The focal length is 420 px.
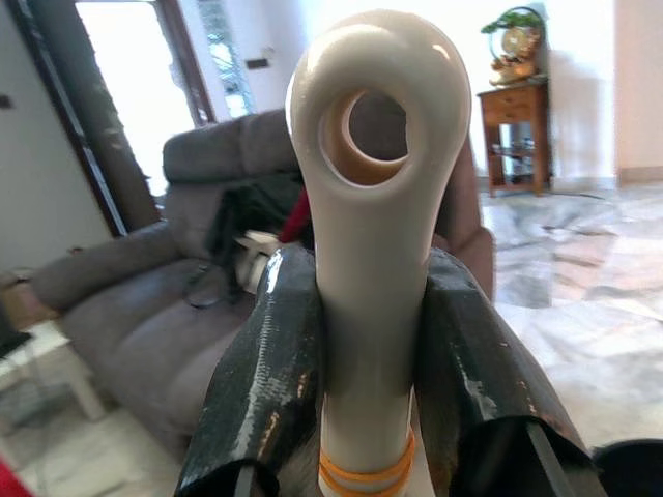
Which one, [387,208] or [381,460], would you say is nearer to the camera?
[387,208]

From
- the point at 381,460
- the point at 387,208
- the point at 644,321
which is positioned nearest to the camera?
the point at 387,208

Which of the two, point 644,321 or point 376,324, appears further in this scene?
point 644,321

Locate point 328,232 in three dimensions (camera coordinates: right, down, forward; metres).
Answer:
(-0.001, -0.002, 0.072)

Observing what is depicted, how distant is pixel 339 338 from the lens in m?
0.08

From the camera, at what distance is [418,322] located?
0.08 meters

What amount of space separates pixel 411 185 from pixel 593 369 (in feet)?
4.48

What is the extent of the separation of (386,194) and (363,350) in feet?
0.10

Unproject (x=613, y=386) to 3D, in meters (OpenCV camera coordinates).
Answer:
(0.733, 0.370, 1.106)

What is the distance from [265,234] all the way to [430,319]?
961 millimetres

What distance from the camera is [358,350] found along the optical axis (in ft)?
0.26

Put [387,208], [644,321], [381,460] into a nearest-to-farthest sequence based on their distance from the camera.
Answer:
[387,208]
[381,460]
[644,321]

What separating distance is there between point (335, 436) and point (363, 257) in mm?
43

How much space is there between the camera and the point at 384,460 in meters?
0.09

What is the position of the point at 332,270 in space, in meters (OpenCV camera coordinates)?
(-0.001, 0.004, 0.074)

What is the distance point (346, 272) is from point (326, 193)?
0.01m

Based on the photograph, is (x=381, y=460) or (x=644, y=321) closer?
(x=381, y=460)

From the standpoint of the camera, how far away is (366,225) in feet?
0.22

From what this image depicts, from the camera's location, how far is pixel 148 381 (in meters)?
0.91

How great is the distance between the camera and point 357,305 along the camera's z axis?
0.07 metres

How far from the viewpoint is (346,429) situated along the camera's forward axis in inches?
3.46

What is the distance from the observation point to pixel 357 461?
0.09m
